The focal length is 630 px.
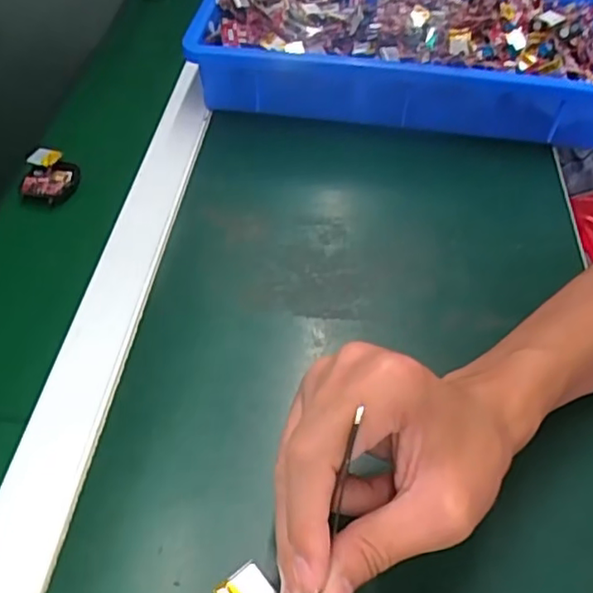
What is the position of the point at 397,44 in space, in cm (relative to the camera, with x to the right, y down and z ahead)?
(8.9, -22.0, 56.1)

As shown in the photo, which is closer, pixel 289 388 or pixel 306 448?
pixel 306 448

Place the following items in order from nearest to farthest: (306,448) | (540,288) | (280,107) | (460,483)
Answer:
(306,448), (460,483), (540,288), (280,107)

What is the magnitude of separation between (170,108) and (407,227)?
9.29 inches

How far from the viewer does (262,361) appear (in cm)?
38.9

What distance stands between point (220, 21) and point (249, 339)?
30.8 cm

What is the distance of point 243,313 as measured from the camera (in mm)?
411

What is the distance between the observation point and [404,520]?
245mm

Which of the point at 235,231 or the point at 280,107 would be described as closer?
the point at 235,231

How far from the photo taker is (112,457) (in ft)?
1.104

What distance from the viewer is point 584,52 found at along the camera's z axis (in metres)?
0.558

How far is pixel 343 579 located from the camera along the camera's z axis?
236 mm

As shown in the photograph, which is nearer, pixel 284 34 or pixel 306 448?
pixel 306 448

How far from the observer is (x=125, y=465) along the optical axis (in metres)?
0.334

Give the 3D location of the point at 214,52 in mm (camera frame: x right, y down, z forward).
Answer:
(-65, -193, 504)

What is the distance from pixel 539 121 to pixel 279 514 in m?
0.409

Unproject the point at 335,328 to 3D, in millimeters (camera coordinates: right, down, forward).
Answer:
(25, 20, 405)

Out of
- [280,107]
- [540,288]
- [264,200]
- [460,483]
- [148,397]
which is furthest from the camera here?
[280,107]

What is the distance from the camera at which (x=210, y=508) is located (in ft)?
1.050

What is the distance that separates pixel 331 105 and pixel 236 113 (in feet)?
0.272

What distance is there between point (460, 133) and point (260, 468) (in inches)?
13.54

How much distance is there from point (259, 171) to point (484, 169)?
0.186m

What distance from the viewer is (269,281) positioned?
43.1 centimetres
